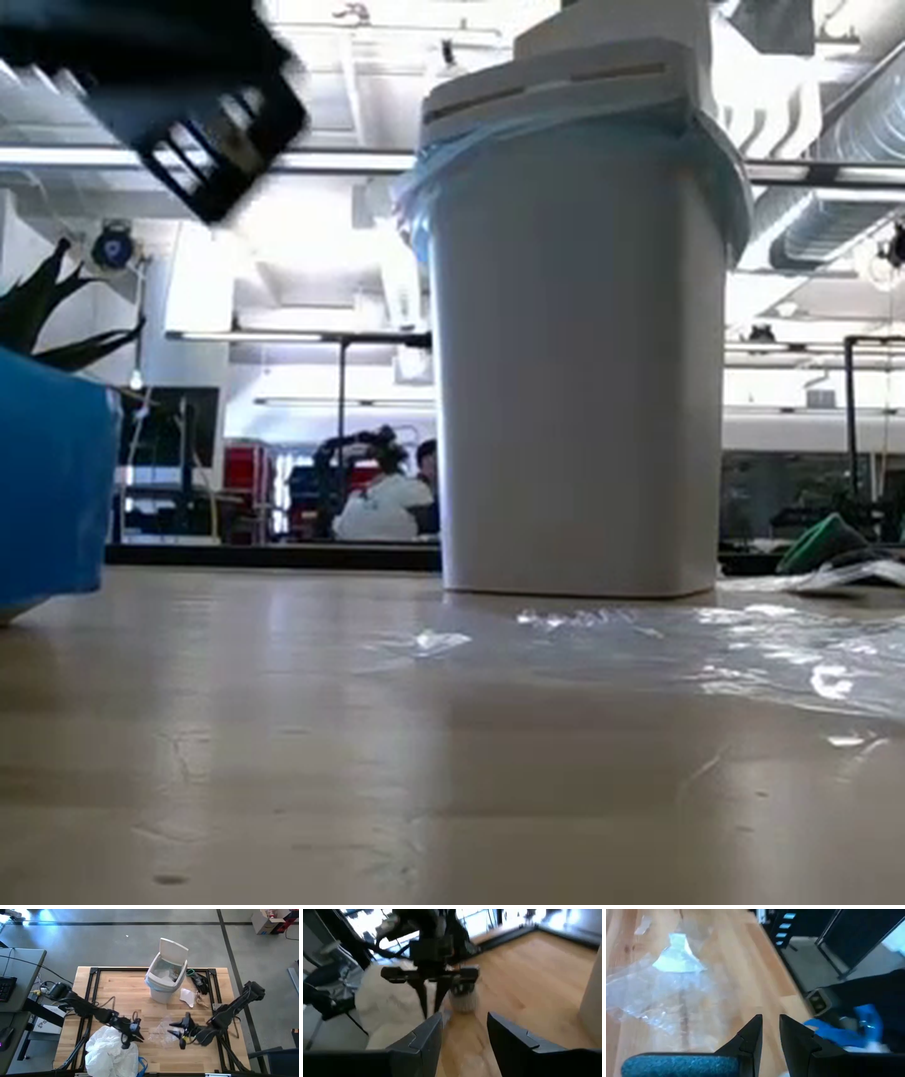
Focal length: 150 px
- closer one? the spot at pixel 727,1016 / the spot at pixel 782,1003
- The spot at pixel 727,1016
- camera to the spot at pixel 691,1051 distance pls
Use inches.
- 8.5 inches
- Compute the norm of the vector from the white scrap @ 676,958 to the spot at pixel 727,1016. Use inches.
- 6.4 inches
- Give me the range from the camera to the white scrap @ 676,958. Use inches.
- 11.9 inches
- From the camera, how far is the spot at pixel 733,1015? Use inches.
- 10.5 inches
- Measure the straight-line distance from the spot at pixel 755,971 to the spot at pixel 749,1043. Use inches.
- 11.3 inches
